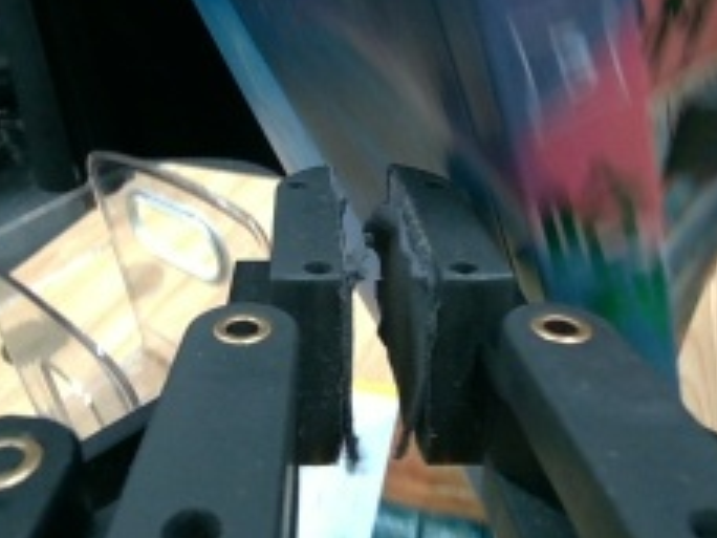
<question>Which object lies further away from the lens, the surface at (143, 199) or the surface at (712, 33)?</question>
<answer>the surface at (143, 199)</answer>
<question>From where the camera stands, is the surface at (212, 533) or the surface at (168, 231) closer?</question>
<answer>the surface at (212, 533)</answer>
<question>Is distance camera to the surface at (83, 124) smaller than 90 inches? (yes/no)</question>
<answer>yes</answer>
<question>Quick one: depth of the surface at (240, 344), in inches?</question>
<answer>2.9 inches</answer>
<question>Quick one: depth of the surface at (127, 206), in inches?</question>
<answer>14.1 inches</answer>
